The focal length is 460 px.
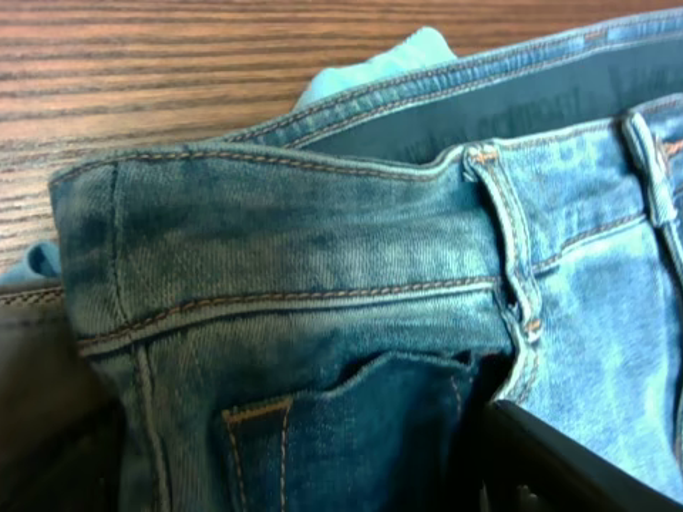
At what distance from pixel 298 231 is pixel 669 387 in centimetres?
15.0

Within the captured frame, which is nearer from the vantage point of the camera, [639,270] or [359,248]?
[359,248]

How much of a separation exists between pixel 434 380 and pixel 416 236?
0.103 feet

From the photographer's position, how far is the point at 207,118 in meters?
0.13

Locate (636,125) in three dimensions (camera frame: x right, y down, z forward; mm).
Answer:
(100, -44, 164)

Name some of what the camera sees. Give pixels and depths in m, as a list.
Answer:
- bright-blue garment [383,64]: 0.148 m
- light-blue denim jeans [326,270]: 0.091 m

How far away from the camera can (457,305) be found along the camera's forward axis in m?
0.10

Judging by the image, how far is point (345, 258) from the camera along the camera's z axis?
0.09 m

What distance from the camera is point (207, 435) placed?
0.263ft

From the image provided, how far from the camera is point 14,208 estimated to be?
0.11 metres

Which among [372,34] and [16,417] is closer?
[16,417]

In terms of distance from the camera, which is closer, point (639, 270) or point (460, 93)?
point (460, 93)

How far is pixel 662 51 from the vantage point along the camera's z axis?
0.587 feet

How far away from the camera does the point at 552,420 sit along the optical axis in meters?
0.12

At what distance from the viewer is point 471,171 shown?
0.12 meters

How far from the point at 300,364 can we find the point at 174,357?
0.02 metres

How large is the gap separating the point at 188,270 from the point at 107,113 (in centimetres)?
6.6

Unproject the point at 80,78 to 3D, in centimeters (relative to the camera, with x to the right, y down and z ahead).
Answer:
(-6.9, -4.7, 11.7)
